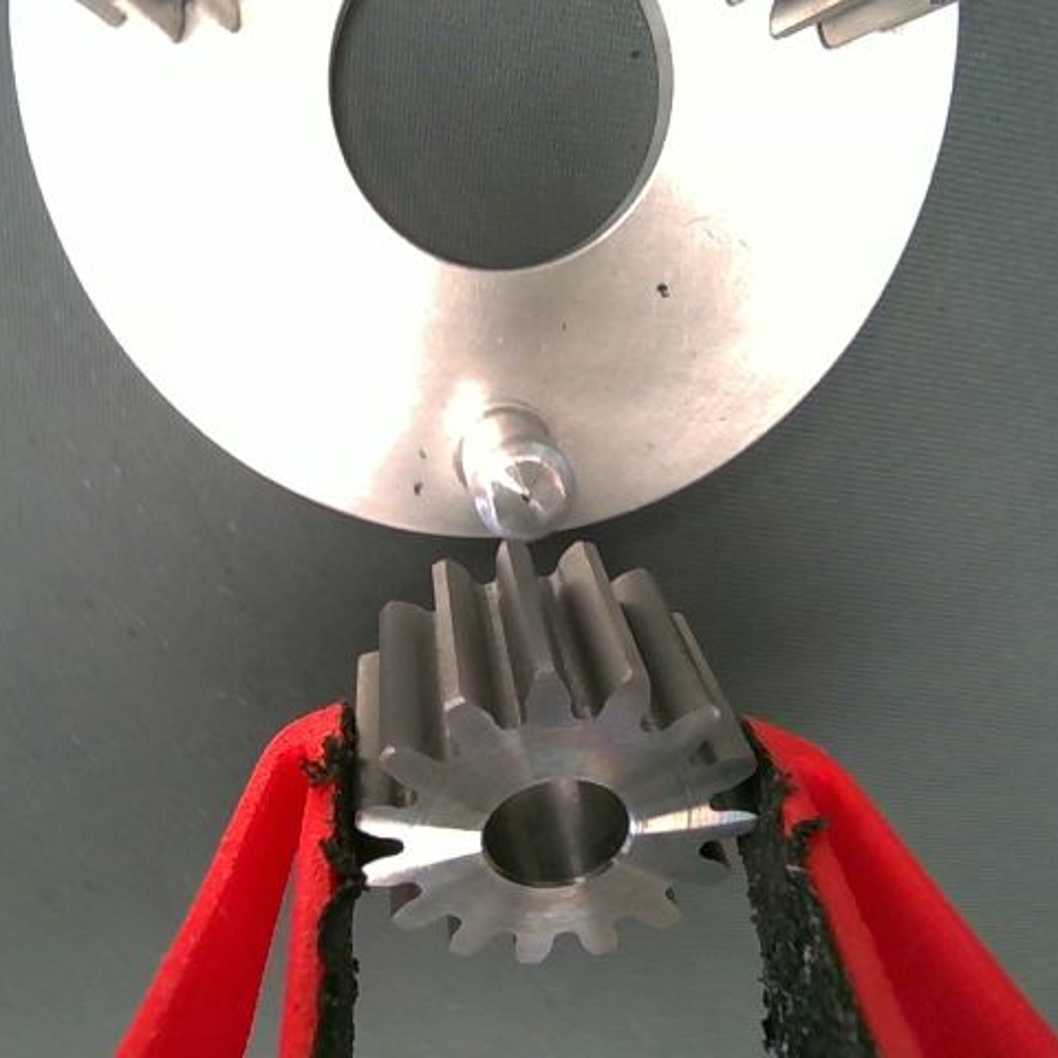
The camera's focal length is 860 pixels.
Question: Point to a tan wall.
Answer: No tan wall in view, so I can't say.

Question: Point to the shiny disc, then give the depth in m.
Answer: (228, 287), 0.128 meters

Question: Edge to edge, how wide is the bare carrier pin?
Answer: A grasp on the bare carrier pin requires a jaw opening of about 0.014 meters.

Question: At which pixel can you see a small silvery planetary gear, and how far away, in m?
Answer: (549, 821), 0.091 meters

